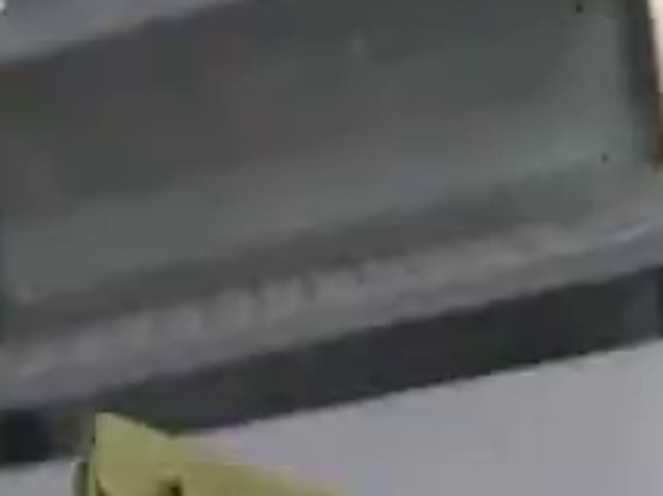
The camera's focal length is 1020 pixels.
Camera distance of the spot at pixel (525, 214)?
about 1306mm

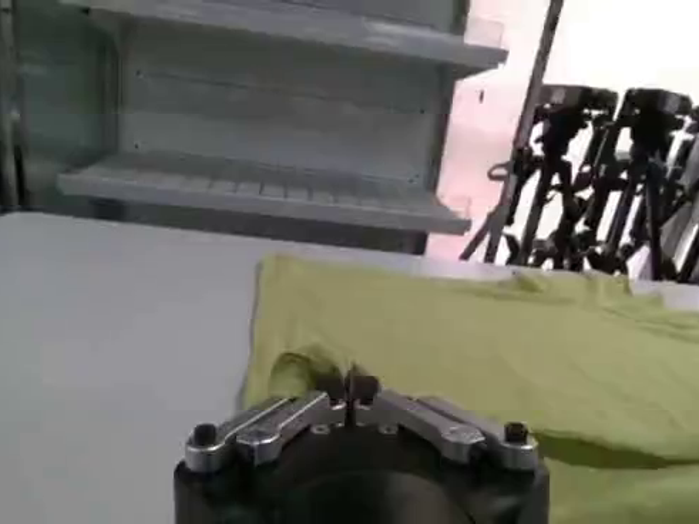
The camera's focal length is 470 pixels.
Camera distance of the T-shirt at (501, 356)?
about 379mm

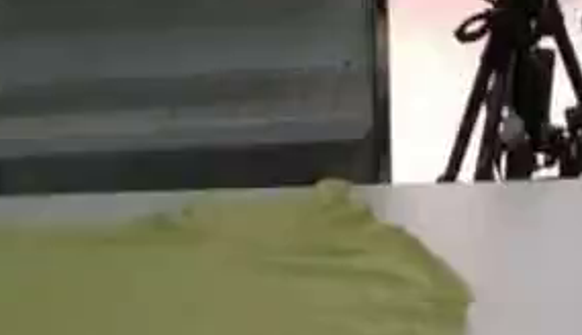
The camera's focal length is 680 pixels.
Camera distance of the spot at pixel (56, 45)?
about 1490mm

